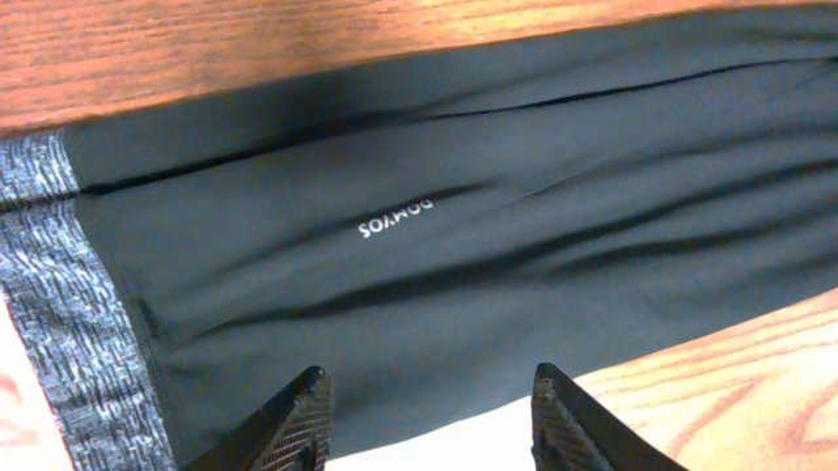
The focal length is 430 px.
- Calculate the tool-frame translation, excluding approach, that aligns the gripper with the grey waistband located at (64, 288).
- In the tool frame, pointing the fingers straight at the grey waistband located at (64, 288) calls for a shift of 6.2 inches to the left and 1.2 inches down.
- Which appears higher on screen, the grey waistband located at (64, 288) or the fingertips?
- In the photo, the grey waistband located at (64, 288) appears higher than the fingertips.
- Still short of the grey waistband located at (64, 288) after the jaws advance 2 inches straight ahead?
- yes
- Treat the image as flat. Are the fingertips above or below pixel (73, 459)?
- In the image, the fingertips are above pixel (73, 459).
